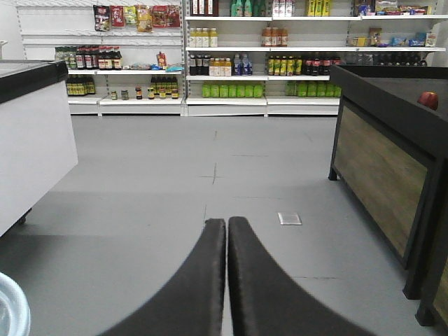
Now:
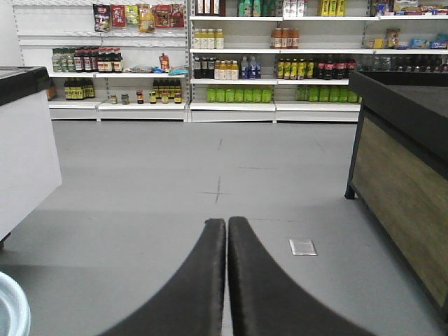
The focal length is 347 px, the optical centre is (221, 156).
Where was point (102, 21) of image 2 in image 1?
[102, 21]
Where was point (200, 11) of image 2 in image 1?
[195, 12]
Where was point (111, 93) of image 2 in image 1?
[111, 89]
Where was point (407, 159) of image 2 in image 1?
[376, 138]
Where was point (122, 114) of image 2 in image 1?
[122, 109]
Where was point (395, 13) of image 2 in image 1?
[376, 13]
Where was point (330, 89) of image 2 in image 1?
[318, 84]
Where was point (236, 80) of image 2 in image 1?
[229, 76]
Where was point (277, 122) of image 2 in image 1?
[268, 115]
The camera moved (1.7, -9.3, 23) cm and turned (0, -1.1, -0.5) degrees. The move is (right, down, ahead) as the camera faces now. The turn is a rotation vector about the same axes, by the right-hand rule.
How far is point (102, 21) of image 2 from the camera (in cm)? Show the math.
Match in image 1: (102, 21)
Lens distortion: small
Without the rotation = (102, 21) rotated by (0, 1.1, 0.5) degrees = (111, 21)
Parallax in x = 111 − 102 = 9 px, too small to triangulate
Depth by eye ≈ 366.3 cm
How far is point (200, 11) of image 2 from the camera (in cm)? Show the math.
Match in image 1: (195, 12)
Lens distortion: small
Without the rotation = (195, 12) rotated by (0, 1.1, 0.5) degrees = (203, 12)
Parallax in x = 203 − 200 = 3 px, too small to triangulate
Depth by eye ≈ 337.9 cm
